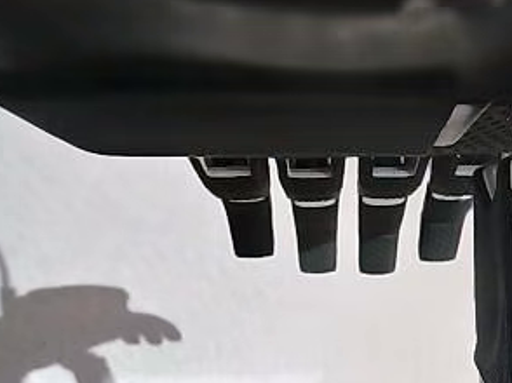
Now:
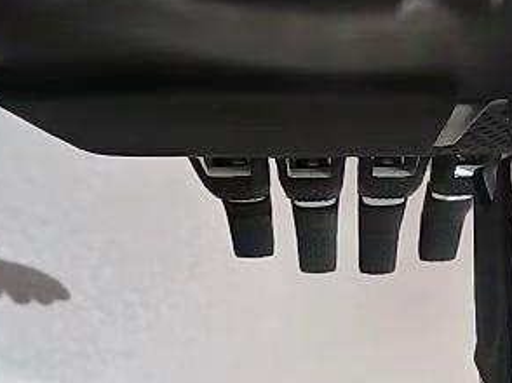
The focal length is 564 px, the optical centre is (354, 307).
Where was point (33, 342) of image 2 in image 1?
[189, 343]
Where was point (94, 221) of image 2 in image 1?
[209, 220]
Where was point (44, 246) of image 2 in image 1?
[173, 255]
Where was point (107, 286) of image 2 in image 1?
[236, 277]
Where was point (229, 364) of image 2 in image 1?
[365, 323]
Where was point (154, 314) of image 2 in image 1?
[284, 292]
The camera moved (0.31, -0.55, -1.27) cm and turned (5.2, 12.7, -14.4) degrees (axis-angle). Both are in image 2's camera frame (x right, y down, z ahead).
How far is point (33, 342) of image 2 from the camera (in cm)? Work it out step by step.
In image 1: (189, 343)
Lens distortion: small
Without the rotation = (189, 343) rotated by (-5.2, -12.7, 14.4) degrees = (30, 337)
Parallax in y = 337 - 342 = -5 px, too small to triangulate
Estimated depth: about 59.5 cm
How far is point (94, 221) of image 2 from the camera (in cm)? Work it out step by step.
In image 1: (209, 220)
Lens distortion: small
Without the rotation = (209, 220) rotated by (-5.2, -12.7, 14.4) degrees = (92, 215)
Parallax in y = 215 - 221 = -6 px, too small to triangulate
Estimated depth: about 63.7 cm
